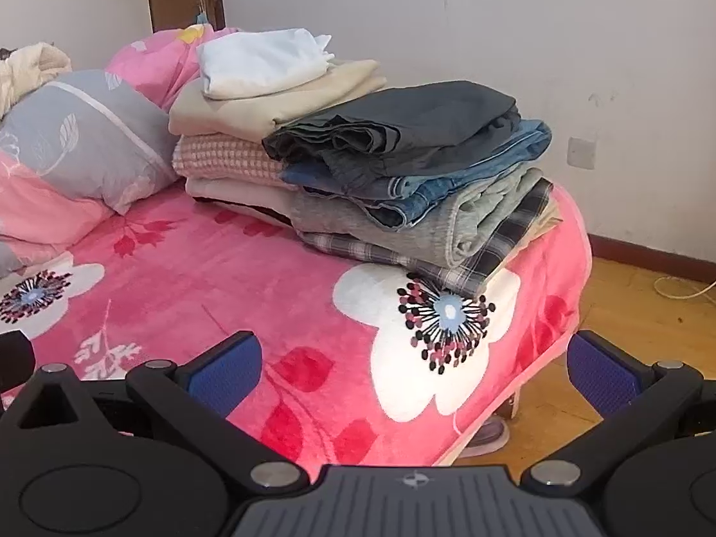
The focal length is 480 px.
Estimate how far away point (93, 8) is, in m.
2.085
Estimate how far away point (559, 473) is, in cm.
5.7
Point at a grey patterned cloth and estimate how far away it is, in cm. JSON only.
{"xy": [457, 228], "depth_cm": 45.8}
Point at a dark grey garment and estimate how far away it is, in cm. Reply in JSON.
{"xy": [443, 127], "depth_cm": 45.8}
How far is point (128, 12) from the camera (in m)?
2.273
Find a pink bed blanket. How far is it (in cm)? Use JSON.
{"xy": [354, 388], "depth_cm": 39.6}
